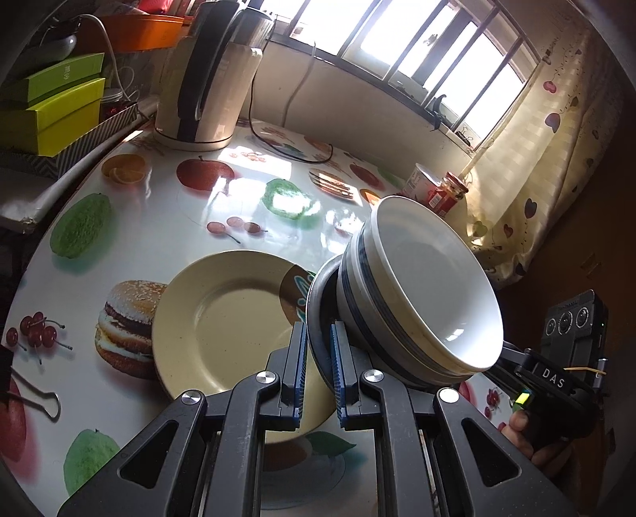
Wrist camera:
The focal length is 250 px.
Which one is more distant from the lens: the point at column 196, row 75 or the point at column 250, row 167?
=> point at column 250, row 167
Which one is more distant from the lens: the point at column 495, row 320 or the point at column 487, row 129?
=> point at column 487, row 129
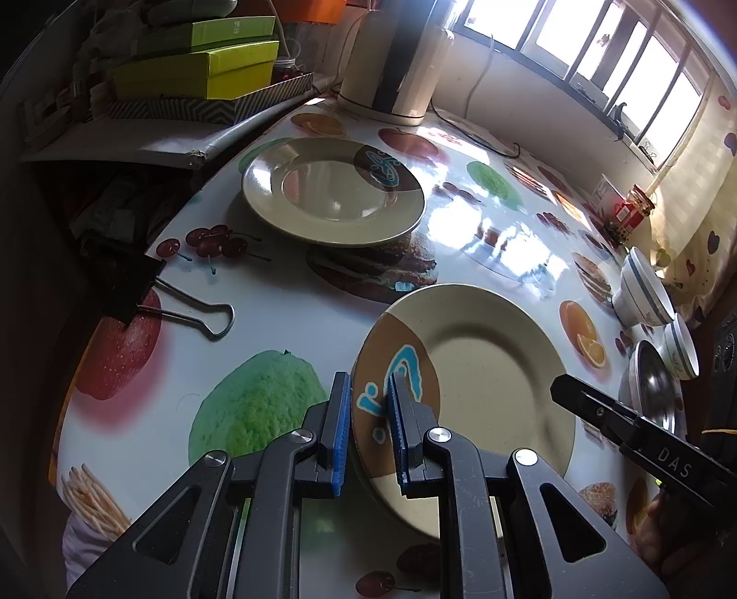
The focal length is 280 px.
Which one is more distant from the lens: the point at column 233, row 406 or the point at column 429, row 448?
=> point at column 233, row 406
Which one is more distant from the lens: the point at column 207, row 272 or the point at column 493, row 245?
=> point at column 493, row 245
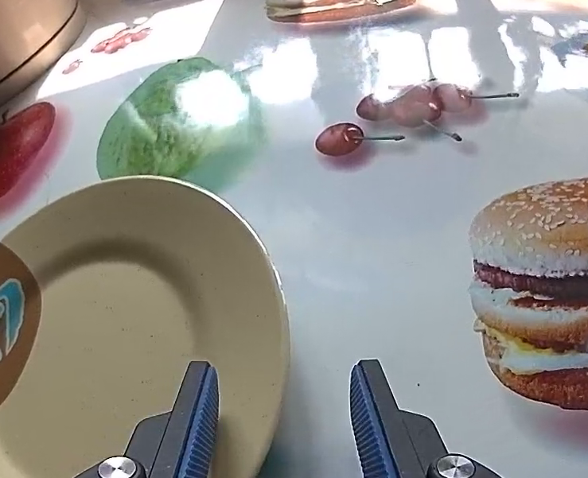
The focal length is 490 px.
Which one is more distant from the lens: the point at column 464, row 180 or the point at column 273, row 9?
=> point at column 273, row 9
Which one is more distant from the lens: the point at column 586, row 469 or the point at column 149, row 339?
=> point at column 149, row 339
